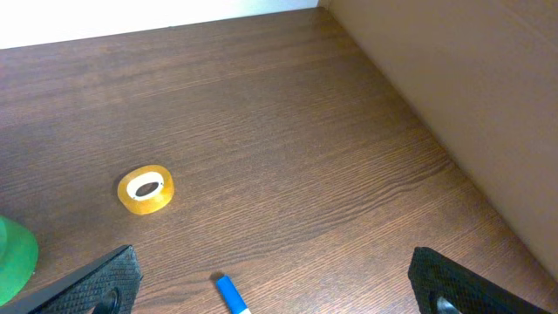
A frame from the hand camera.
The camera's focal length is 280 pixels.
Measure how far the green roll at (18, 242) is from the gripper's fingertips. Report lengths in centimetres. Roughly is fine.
29 cm
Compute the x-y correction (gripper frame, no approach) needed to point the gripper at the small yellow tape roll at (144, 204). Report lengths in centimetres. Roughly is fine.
left by 15 cm, then down by 11 cm
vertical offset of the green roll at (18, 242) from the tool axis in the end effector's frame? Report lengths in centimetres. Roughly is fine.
down by 11 cm
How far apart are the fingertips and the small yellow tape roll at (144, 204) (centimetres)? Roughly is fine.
26 cm
